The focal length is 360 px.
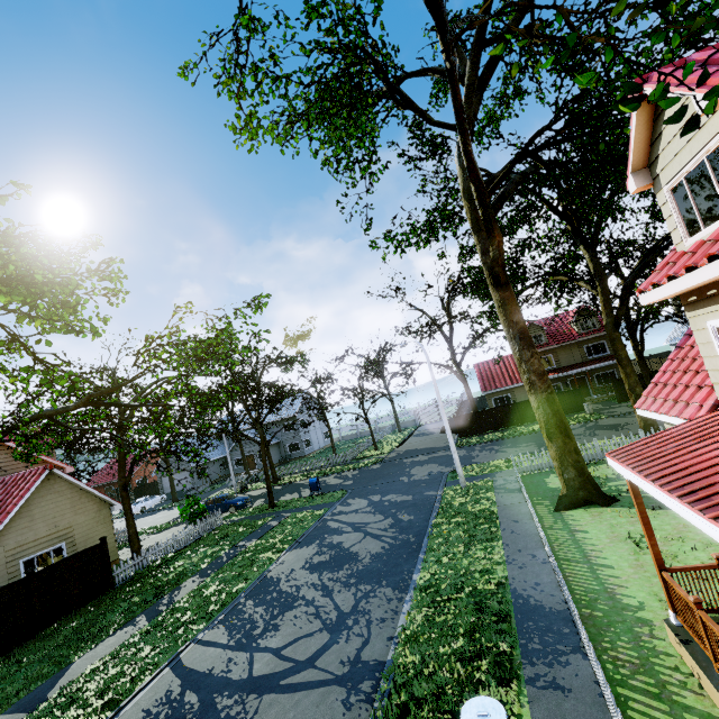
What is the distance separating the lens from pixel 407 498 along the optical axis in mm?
20359

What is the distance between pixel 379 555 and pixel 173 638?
7.28m

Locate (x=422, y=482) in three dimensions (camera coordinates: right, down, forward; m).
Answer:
(4.03, 7.80, 22.80)

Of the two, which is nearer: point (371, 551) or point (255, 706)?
point (255, 706)

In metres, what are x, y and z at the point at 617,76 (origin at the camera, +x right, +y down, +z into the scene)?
(7.83, -8.58, 10.91)

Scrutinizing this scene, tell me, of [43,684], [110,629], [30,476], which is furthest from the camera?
[30,476]

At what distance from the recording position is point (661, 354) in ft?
157

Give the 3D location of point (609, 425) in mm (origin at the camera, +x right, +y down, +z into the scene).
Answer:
(17361, 4565, 24969)

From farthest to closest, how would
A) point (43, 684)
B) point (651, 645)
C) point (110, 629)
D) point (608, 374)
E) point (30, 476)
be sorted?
point (608, 374) > point (30, 476) > point (110, 629) > point (43, 684) > point (651, 645)

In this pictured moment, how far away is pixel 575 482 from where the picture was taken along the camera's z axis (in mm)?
13281

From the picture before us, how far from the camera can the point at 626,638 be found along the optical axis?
7004 millimetres

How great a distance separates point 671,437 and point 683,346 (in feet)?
20.5

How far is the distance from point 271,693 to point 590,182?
23.7 meters

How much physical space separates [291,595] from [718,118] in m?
15.6

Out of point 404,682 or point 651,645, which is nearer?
point 651,645

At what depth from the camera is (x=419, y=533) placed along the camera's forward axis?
15109 millimetres

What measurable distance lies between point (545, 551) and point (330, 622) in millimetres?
6736

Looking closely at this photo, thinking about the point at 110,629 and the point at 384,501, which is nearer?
the point at 110,629

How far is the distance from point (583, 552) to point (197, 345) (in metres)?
12.1

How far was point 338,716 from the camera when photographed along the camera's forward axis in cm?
715

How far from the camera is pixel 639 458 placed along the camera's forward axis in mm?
6074

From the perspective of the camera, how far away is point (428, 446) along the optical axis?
35.5 m

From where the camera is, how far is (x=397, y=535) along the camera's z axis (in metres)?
15.5
